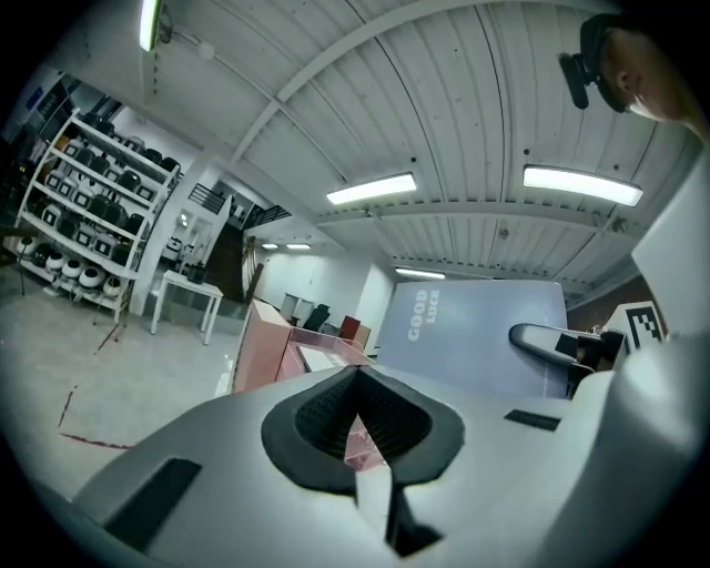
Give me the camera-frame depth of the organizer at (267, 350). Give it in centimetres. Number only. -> 27.0
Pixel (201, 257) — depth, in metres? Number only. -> 3.434
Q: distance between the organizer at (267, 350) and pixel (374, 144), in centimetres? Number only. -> 210.2
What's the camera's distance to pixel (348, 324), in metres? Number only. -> 3.565
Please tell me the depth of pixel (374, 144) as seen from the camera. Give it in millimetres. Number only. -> 1522
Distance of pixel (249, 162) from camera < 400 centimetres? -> Yep
